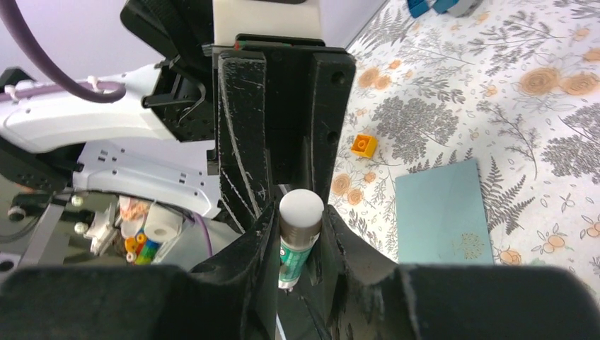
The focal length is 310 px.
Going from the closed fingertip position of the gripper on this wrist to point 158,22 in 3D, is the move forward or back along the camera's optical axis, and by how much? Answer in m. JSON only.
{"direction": "forward", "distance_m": 0.057}

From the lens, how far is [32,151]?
33.6 centimetres

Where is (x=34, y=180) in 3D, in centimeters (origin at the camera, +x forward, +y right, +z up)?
(36.1, -32.1, -0.8)

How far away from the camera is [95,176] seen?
387mm

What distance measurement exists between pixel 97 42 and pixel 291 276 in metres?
0.634

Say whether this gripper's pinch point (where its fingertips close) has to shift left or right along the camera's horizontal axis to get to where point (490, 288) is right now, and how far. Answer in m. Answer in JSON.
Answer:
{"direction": "right", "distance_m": 0.020}

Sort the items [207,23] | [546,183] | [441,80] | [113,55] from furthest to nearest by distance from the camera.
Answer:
1. [113,55]
2. [441,80]
3. [546,183]
4. [207,23]

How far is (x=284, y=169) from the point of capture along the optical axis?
199 millimetres

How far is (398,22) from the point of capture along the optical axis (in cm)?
59.2

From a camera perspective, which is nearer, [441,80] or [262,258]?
[262,258]

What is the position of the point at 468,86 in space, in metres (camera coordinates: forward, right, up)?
(0.436, 0.237, 0.124)

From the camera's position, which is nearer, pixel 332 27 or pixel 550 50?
pixel 550 50

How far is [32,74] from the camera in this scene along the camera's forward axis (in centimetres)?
56.3

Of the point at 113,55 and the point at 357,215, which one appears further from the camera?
the point at 113,55

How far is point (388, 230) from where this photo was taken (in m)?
0.433

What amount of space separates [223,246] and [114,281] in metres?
0.682

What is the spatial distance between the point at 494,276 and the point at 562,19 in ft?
1.679

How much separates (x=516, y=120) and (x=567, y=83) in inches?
2.49

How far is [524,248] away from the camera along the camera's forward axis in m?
0.318

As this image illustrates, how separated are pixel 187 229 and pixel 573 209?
808 millimetres

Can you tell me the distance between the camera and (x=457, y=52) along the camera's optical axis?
473 millimetres

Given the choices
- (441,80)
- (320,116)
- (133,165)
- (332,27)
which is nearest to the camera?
(320,116)

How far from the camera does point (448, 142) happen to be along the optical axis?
0.423m

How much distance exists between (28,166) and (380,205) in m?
0.443

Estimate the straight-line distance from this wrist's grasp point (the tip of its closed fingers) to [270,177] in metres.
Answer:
0.028

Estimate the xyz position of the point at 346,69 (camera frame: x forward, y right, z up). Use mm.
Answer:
(157, 22, 53)

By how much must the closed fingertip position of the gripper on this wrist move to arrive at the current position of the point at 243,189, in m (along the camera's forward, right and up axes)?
(0.037, -0.036, 0.009)
